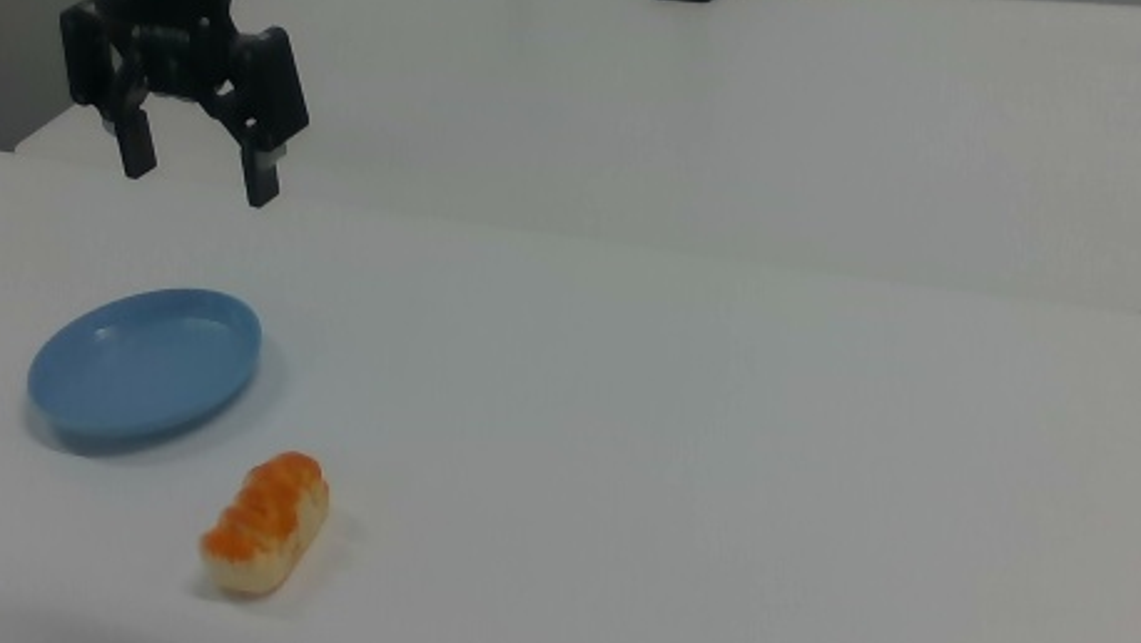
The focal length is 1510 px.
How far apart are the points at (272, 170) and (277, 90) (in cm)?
5.4
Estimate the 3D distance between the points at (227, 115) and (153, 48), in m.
0.06
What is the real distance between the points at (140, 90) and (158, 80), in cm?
2.9
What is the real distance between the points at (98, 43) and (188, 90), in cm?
7.4
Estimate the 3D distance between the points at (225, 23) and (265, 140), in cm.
6.6
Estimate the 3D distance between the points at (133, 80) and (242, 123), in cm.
7.2
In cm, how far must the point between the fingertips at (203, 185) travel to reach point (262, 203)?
5.0
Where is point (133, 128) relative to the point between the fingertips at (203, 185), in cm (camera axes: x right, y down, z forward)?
-4.1, -3.4, 0.2
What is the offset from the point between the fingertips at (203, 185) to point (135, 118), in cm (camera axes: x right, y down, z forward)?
-4.0, -4.0, 0.2
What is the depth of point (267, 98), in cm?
80.7
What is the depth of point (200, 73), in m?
0.82
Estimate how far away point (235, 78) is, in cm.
84.6
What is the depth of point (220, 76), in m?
0.83
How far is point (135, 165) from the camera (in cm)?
89.7
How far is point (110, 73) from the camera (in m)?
0.89
